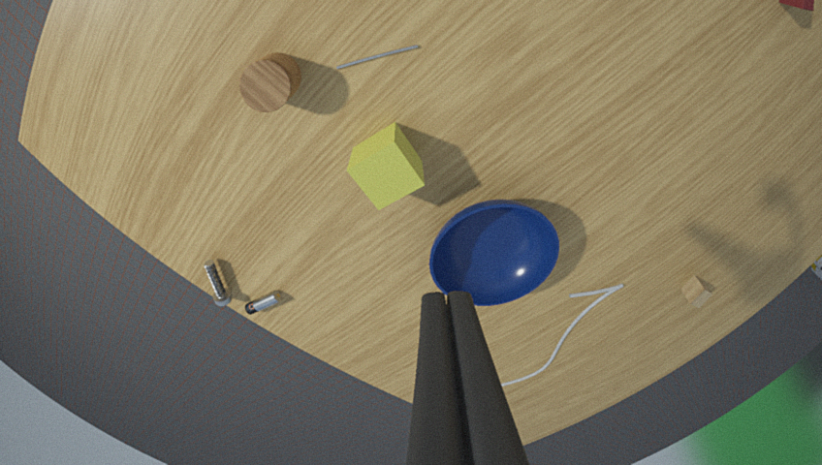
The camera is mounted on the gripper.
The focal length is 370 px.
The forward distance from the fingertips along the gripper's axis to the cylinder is 180 millimetres.
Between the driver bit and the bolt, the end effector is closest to the driver bit.
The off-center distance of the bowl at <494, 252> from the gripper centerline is 77 millimetres to the right.
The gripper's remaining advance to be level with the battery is 197 millimetres.
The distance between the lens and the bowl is 366 millimetres.
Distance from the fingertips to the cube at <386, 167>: 176 millimetres.
